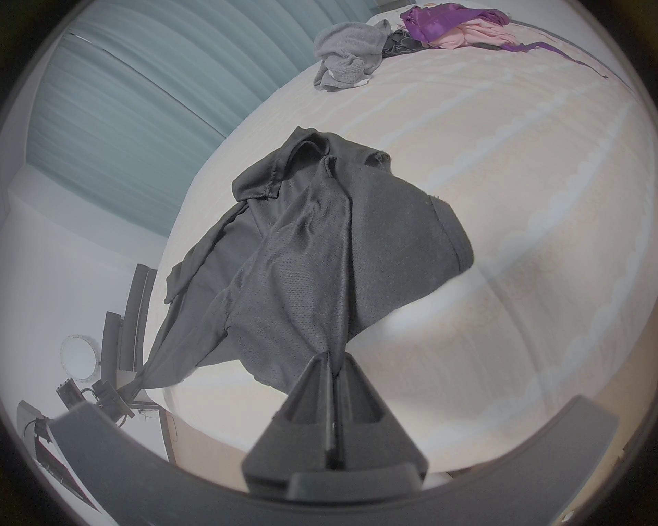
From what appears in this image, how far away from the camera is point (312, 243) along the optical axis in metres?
0.128

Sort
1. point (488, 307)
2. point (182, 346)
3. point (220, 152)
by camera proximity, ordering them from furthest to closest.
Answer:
point (220, 152)
point (182, 346)
point (488, 307)

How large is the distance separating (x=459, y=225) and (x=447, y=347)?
0.070 meters

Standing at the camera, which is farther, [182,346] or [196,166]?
[196,166]

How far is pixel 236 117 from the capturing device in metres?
1.054

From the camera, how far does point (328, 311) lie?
10.7 cm

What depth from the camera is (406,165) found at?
135mm

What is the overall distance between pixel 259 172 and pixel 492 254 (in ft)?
0.792

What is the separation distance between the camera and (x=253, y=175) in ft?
0.658

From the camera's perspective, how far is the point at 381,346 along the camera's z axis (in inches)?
3.97

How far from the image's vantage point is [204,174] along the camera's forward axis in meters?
0.776

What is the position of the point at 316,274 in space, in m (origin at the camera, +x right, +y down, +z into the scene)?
(-0.008, 0.007, 0.116)

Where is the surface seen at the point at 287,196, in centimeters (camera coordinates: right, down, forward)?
(-4.7, -7.6, 19.1)

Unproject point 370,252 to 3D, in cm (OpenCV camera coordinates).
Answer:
(2.6, -0.7, 10.8)

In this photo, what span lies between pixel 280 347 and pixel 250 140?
57.8cm

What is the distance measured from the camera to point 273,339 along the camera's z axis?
4.69 inches

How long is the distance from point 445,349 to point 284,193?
0.208m

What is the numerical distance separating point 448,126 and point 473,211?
101 millimetres

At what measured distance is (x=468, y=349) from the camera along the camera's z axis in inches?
2.95

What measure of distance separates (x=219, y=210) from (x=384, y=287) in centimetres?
38.3

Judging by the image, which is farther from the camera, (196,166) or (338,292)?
(196,166)

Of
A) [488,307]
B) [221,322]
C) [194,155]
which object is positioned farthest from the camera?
[194,155]
